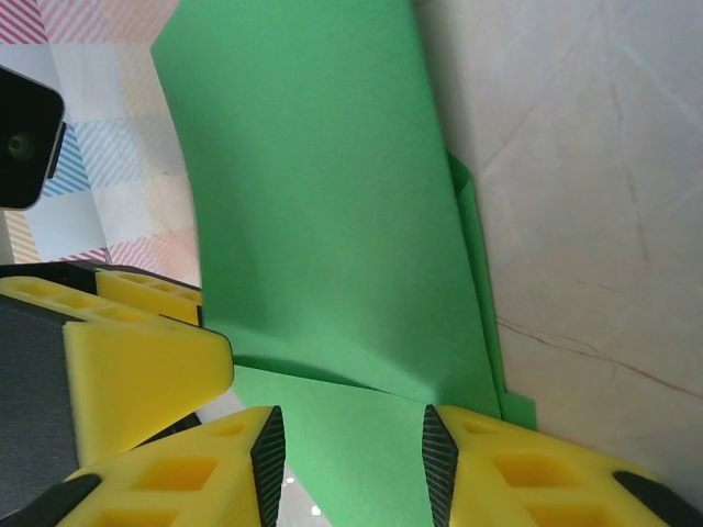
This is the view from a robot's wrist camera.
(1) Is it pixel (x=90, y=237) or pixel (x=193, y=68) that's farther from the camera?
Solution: pixel (x=90, y=237)
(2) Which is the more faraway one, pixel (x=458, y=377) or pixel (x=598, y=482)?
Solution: pixel (x=458, y=377)
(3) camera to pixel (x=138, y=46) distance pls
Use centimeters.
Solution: 19.7
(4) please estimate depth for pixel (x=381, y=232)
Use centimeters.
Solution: 8.7
